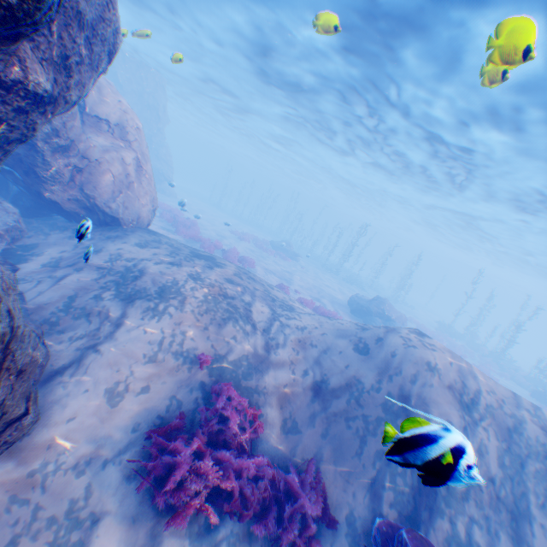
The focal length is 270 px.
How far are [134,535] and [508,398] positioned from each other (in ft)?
26.6

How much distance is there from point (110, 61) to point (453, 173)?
22.5 meters

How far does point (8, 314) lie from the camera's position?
10.8 feet

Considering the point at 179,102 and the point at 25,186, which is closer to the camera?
the point at 25,186

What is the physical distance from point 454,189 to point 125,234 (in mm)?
25804

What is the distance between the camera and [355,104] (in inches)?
691

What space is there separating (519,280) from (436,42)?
62858 millimetres

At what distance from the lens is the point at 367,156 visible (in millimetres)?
26219

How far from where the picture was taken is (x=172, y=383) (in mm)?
5406

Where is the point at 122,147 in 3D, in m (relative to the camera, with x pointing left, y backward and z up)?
(5.86, -10.62, 4.90)

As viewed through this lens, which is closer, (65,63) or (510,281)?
(65,63)

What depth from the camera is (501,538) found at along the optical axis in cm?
503

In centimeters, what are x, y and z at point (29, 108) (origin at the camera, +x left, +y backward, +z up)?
(358, -401, 242)

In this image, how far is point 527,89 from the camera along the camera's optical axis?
33.7 ft

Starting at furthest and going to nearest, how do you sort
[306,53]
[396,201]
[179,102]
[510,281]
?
[510,281], [179,102], [396,201], [306,53]

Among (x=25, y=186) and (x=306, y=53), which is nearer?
(x=25, y=186)

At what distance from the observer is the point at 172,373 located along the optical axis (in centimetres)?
554

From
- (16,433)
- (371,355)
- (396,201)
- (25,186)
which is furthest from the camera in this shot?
(396,201)

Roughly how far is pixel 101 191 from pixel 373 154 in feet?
74.9

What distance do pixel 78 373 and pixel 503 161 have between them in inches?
852

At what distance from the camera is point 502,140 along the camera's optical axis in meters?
14.0

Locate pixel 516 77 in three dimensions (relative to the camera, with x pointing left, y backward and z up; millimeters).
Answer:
(-8905, -10016, 7183)

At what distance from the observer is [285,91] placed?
20.7 metres
